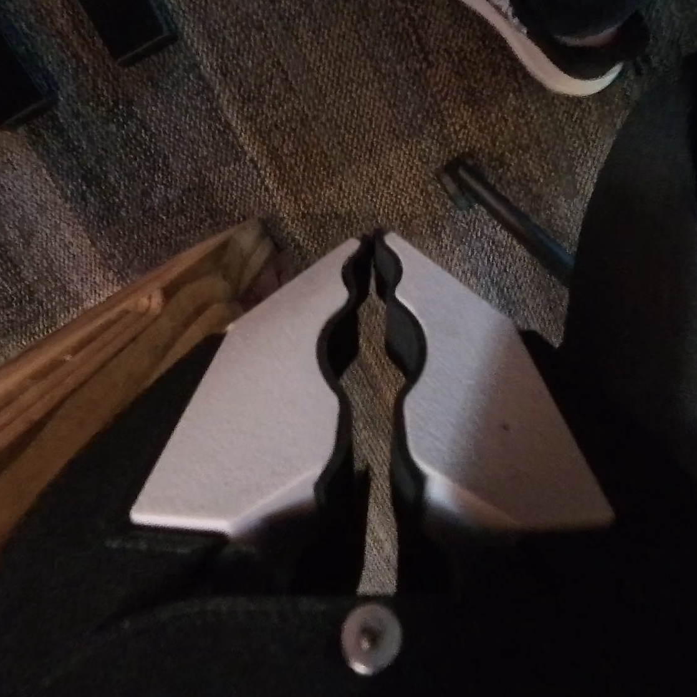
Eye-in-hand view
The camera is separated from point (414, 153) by 648 mm.
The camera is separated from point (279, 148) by 650 mm.
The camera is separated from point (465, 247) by 718 mm.
